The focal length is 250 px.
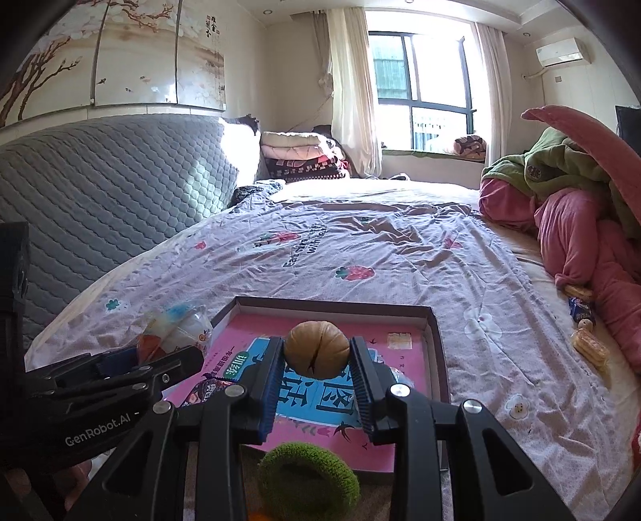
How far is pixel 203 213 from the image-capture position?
105.2cm

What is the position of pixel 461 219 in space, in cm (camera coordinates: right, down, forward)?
(44.8, -19.2, 65.8)

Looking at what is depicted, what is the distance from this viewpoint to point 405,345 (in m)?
0.286

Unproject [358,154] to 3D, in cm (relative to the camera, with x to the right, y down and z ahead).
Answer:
(41.1, -128.9, 226.0)

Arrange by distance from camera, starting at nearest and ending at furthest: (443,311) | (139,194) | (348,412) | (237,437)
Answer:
1. (237,437)
2. (348,412)
3. (443,311)
4. (139,194)

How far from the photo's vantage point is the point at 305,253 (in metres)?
0.560

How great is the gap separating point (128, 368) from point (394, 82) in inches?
147.99

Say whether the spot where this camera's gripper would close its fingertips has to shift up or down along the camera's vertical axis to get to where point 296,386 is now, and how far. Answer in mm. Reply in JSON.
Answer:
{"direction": "down", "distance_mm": 78}

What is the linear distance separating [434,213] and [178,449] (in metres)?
0.877

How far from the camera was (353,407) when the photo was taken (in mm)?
218

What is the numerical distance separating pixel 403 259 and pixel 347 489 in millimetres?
454

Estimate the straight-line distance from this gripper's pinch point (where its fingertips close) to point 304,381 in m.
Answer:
0.146

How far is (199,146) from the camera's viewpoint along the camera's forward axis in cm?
101.4

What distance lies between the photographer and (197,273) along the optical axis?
1.653 ft

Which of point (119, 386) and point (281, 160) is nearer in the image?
point (119, 386)

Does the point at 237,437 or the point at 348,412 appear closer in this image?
the point at 237,437

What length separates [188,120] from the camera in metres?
0.936

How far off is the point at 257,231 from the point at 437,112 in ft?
10.929

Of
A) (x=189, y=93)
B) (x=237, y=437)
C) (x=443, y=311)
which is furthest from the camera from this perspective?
(x=189, y=93)

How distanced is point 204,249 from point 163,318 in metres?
0.536

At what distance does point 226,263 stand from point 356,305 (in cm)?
33.6

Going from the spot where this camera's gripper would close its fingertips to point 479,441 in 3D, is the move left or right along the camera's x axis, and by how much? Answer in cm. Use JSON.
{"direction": "right", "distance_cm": 4.5}

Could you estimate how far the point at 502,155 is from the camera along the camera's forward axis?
1855 millimetres

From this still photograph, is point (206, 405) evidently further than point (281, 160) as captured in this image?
No

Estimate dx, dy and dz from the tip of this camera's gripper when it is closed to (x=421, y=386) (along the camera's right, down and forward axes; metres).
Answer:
(0.107, 0.074, 0.096)

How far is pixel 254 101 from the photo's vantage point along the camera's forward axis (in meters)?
1.871

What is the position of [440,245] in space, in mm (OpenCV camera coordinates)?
(293, -84, 533)
